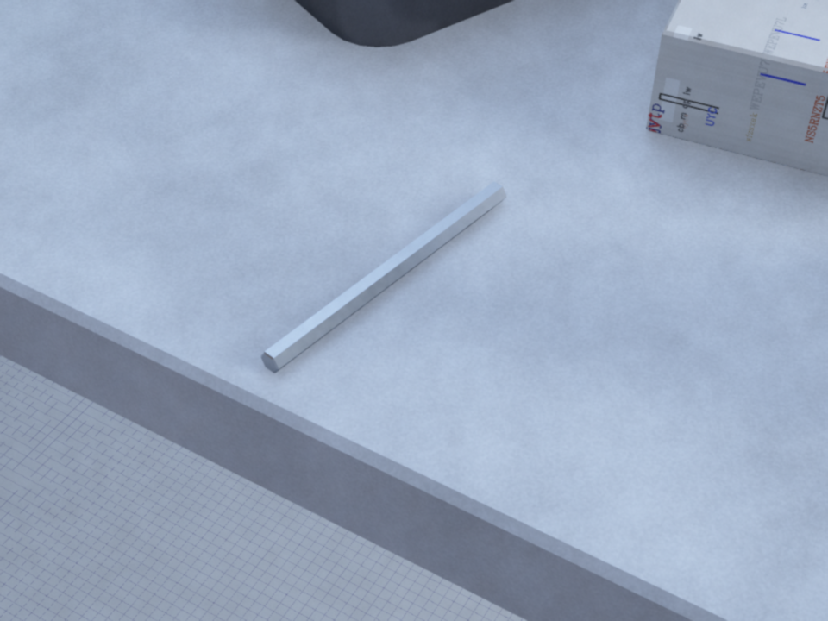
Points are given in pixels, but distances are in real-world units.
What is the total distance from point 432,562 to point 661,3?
182 mm

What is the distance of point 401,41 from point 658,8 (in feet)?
0.240

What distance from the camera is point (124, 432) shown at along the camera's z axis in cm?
139.0

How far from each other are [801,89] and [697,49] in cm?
2.6

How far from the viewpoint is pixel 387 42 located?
0.373m

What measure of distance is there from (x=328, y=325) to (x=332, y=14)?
0.366 ft

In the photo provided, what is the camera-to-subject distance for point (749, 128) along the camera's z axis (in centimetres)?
33.7

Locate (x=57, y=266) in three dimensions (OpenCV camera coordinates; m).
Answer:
(-0.079, -0.010, 0.313)

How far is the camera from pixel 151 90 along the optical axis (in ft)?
1.177

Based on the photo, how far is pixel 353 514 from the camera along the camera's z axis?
0.293m

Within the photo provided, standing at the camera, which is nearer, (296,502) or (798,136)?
(296,502)

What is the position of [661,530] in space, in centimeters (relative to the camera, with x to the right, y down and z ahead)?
(4.7, 4.2, 26.6)

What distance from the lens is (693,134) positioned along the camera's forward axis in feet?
1.131

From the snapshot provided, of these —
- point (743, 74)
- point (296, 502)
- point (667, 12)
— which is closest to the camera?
point (296, 502)

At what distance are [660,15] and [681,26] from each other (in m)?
0.058

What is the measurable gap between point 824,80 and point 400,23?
11.1 cm

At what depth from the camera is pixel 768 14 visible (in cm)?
33.4

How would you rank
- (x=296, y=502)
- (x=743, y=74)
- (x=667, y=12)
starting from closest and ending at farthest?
1. (x=296, y=502)
2. (x=743, y=74)
3. (x=667, y=12)

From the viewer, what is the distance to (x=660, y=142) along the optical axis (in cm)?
34.7

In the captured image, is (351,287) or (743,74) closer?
(351,287)

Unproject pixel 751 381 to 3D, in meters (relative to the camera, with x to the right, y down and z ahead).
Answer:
(0.070, 0.015, 0.292)

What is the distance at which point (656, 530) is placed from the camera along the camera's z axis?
0.266 meters

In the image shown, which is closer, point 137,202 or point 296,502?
point 296,502
